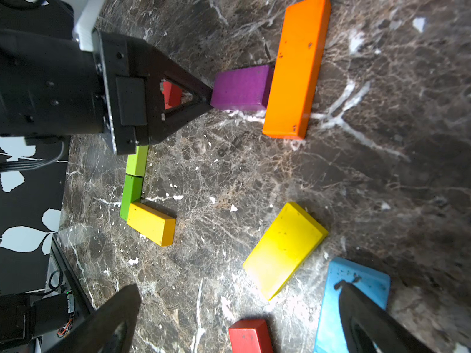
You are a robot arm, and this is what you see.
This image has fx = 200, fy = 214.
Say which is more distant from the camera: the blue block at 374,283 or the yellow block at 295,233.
The yellow block.

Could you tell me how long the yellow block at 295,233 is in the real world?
6.2 cm.

